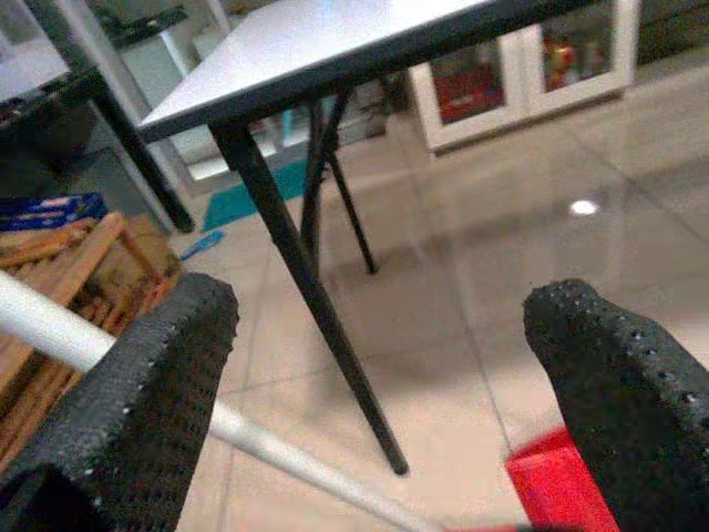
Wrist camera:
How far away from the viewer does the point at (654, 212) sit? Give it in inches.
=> Approximately 42.3 in.
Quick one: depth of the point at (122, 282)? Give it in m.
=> Approximately 1.177 m.
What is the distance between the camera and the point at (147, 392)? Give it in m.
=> Approximately 0.063 m.
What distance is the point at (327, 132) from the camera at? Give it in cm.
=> Approximately 60.9 cm.
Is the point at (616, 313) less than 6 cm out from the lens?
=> Nope.
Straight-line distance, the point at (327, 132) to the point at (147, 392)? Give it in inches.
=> Approximately 22.8 in.
